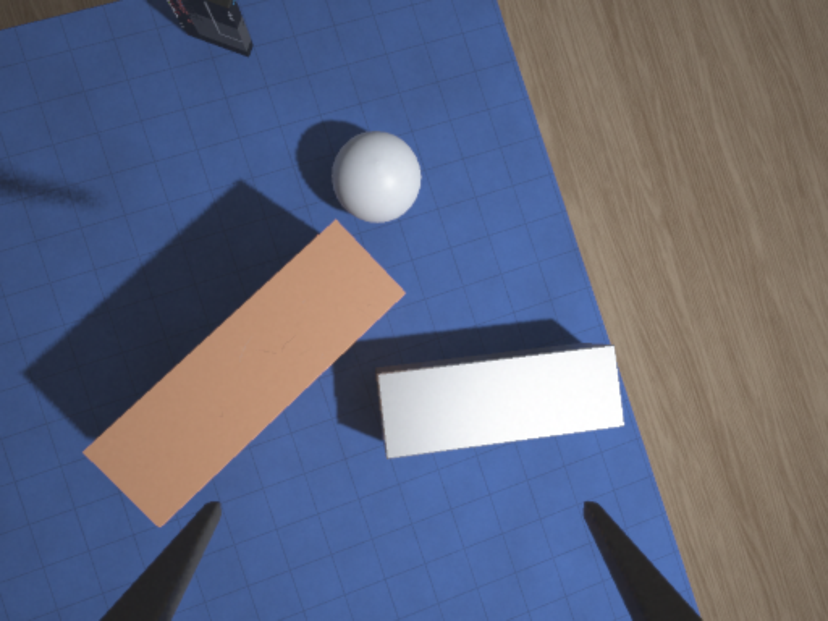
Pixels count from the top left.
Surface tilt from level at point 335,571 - 0 degrees
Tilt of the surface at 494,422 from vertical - 90 degrees
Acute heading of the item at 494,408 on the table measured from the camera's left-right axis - 6 degrees
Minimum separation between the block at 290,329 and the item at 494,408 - 2 cm
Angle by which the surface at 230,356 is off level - 0 degrees
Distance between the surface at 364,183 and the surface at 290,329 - 10 cm
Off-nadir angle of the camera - 6 degrees
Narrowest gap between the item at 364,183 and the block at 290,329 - 2 cm
